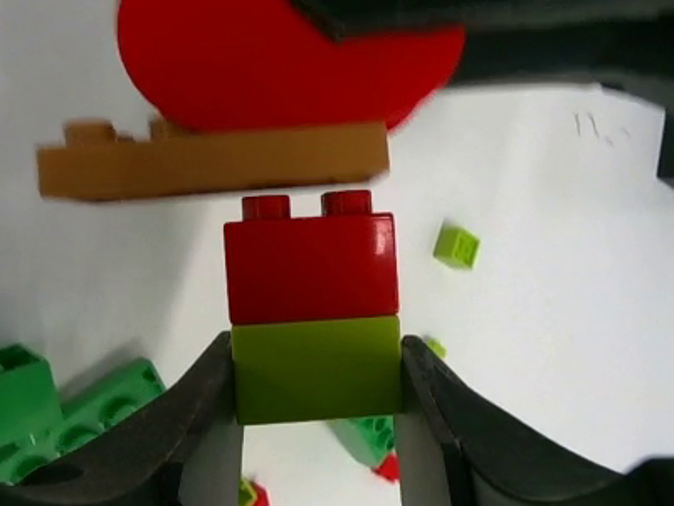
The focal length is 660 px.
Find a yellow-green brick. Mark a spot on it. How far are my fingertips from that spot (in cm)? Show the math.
Where the fingertips would meet: at (319, 354), depth ≈ 14.9 cm
Yellow-green brick: at (313, 368), depth ≈ 12.2 cm
Ahead = object depth - fingertip depth = 12.2 - 14.9 = -2.7 cm
Right of the fingertips ≈ -0.1 cm
Down from the fingertips ≈ -0.1 cm
Total distance = sqrt(ahead^2 + right^2 + down^2) = sqrt((-2.7)^2 + (-0.1)^2 + (-0.1)^2) = 2.7 cm
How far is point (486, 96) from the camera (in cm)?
33.8
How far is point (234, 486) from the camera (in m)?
0.124
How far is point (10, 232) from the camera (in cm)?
20.2
